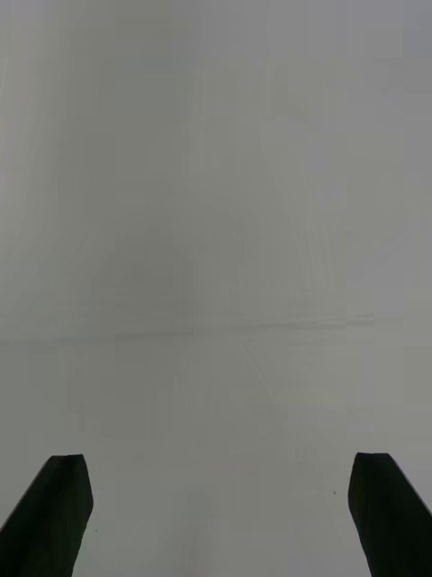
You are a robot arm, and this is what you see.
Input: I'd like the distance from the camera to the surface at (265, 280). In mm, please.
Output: 258 mm
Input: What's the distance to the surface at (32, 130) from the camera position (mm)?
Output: 310 mm
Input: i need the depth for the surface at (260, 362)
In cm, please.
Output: 24.1 cm
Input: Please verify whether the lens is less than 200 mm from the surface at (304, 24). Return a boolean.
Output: false
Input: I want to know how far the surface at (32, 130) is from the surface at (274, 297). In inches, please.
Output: 10.1 in
